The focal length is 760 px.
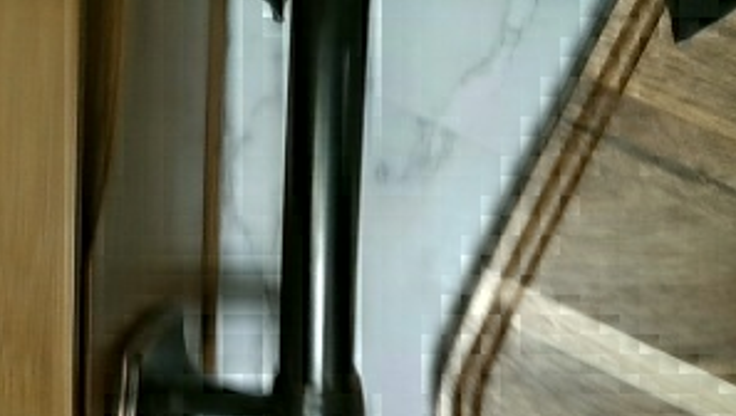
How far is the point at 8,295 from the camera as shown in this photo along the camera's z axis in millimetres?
166

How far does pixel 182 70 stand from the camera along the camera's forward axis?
23.1cm

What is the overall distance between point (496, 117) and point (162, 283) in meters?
0.131

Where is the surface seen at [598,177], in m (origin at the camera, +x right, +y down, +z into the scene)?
(0.078, -0.011, 0.264)

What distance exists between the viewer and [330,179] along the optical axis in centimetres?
20.3

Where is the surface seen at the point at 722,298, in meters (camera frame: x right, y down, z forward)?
(0.118, 0.030, 0.267)

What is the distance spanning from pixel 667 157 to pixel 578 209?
0.033 meters

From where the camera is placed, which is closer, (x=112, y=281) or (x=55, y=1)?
(x=55, y=1)

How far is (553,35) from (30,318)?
0.195 meters

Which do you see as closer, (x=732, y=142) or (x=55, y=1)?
(x=55, y=1)

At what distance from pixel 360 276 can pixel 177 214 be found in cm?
7.9

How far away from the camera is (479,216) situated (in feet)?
0.925

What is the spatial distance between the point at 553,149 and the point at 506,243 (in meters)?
0.036

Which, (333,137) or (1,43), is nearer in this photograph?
(1,43)

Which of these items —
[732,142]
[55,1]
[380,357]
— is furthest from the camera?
[380,357]

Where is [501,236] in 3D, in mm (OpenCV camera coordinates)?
(46, 10, 268)

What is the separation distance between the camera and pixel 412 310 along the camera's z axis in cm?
28.8

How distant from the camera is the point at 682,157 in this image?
261 millimetres

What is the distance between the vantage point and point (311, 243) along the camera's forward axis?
0.671 feet

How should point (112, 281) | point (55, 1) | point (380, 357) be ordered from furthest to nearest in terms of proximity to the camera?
1. point (380, 357)
2. point (112, 281)
3. point (55, 1)

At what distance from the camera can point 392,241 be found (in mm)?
285

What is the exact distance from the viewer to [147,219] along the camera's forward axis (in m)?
0.210

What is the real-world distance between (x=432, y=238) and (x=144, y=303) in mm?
112
